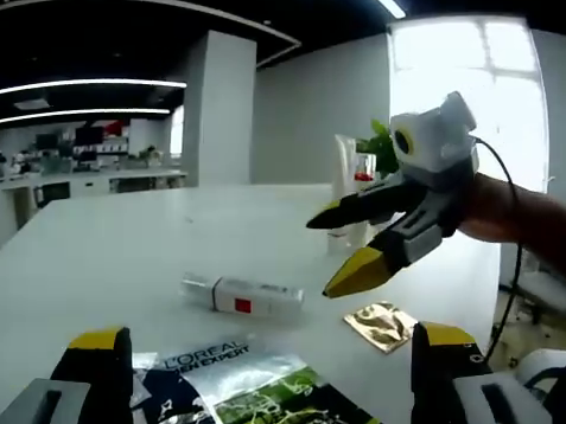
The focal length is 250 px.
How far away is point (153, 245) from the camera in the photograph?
0.374 meters

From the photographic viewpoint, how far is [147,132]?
14.934 ft

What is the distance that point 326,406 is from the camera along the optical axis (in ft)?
0.390

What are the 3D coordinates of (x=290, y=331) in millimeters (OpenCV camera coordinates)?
(7, 105, 204)

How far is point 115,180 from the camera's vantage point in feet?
6.813

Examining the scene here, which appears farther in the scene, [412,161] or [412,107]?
[412,107]

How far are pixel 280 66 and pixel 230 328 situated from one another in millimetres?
3979

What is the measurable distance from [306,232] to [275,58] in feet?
12.647

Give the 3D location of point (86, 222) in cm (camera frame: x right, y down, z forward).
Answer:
(-46.3, 2.3, 46.0)

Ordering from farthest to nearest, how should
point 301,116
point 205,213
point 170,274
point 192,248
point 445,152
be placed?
1. point 301,116
2. point 205,213
3. point 192,248
4. point 170,274
5. point 445,152

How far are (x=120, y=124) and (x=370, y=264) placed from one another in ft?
17.692

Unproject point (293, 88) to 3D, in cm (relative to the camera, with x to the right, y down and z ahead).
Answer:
(17.0, -176.2, 327.3)

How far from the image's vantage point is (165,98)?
456.5 cm

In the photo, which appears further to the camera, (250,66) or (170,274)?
(250,66)

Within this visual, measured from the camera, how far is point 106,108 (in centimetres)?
392.5

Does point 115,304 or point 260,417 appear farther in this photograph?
point 115,304

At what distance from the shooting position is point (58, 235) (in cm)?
35.1

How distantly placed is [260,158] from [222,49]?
1.829 meters

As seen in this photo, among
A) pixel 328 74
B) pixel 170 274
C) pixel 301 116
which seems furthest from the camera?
pixel 301 116

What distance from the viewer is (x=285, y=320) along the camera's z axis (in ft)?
0.721

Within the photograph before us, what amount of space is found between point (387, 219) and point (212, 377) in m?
0.232

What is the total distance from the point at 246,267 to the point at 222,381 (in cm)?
19.9

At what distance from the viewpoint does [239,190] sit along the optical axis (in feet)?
3.620
